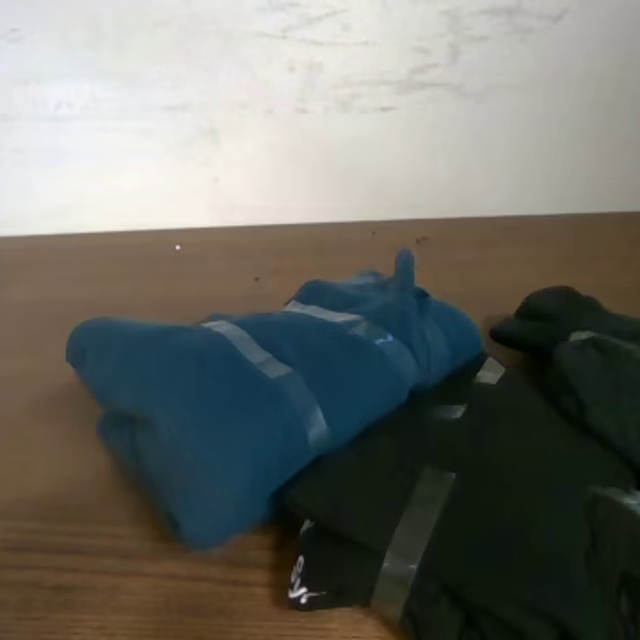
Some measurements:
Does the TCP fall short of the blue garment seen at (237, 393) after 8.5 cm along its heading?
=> yes
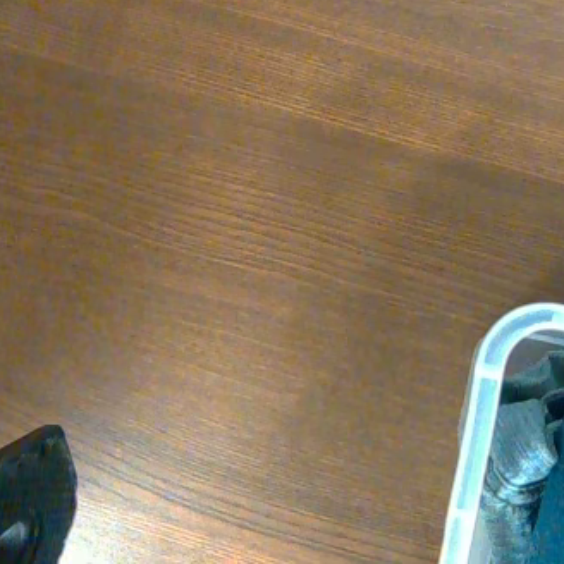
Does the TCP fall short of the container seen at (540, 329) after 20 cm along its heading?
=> no
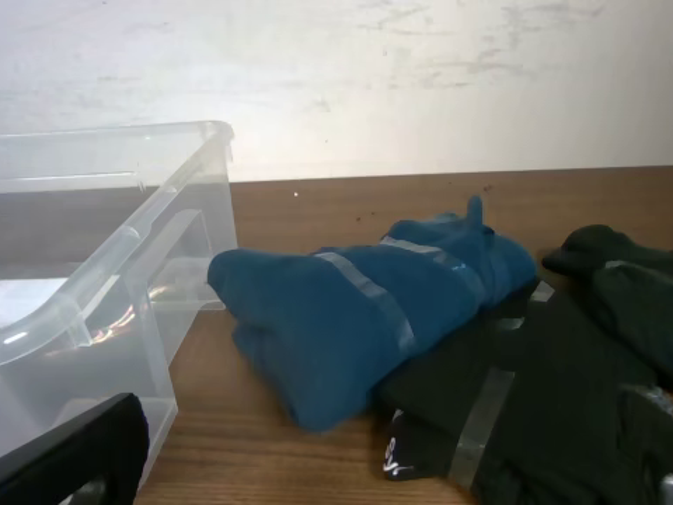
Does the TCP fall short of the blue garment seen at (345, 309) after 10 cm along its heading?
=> yes
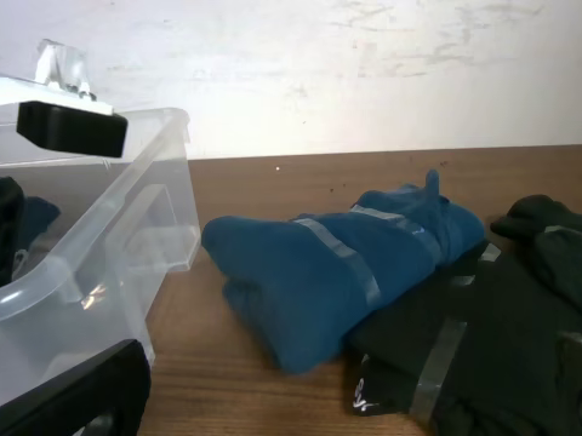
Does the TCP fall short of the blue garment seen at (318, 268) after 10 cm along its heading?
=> yes
